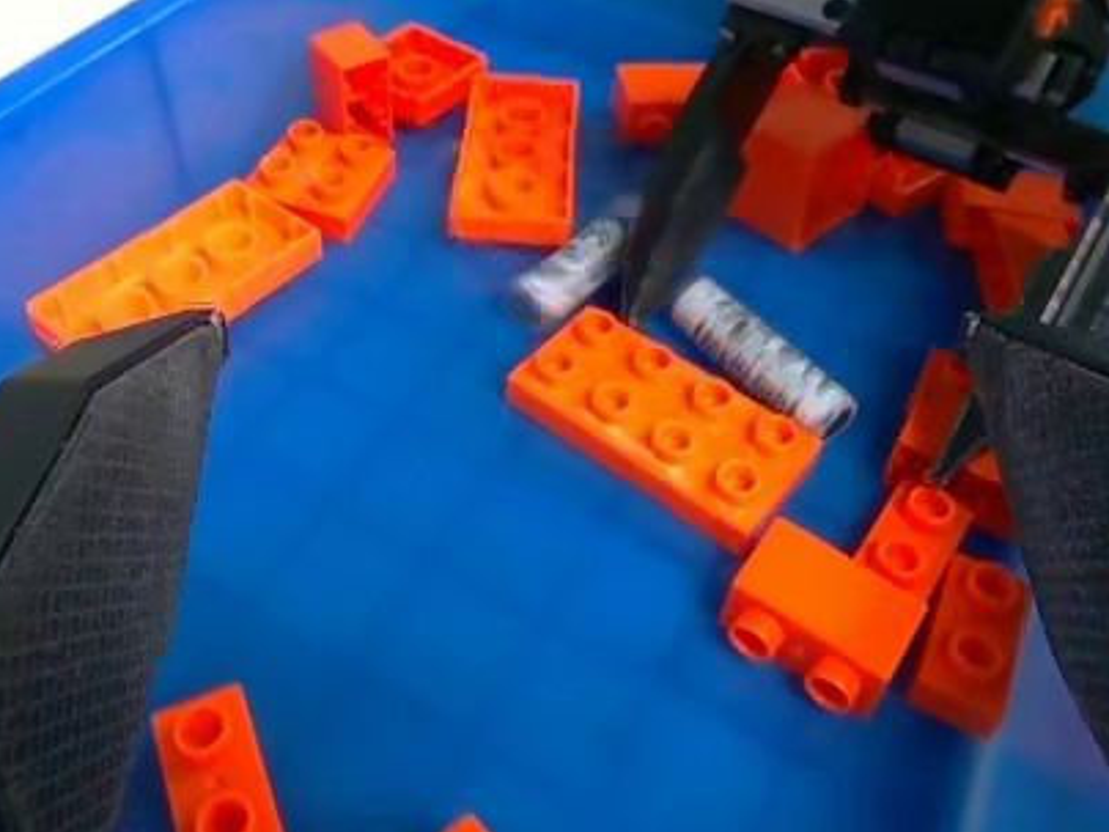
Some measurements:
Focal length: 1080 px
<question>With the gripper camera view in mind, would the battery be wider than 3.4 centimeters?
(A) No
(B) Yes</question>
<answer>(A)</answer>
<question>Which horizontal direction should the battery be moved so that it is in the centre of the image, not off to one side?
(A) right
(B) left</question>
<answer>(B)</answer>
